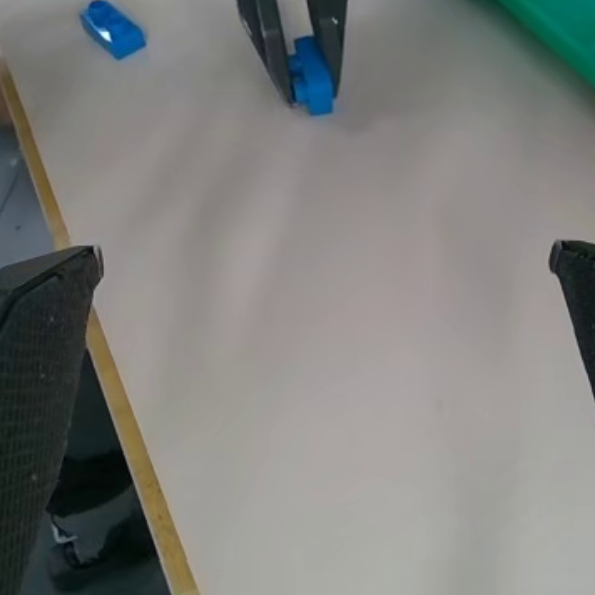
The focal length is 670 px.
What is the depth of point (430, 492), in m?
0.17
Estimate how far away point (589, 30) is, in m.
0.23
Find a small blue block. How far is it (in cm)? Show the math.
Location: (109, 27)
Opposite edges: (87, 6), (136, 51)
Apparent size = sqrt((136 - 87)^2 + (51 - 6)^2) = 67 px
Actual size ≈ 2.9 cm
Distance = focal length * actual size / apparent size = 670 * 2.9 / 67 = 29.0 cm
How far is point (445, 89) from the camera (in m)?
0.27
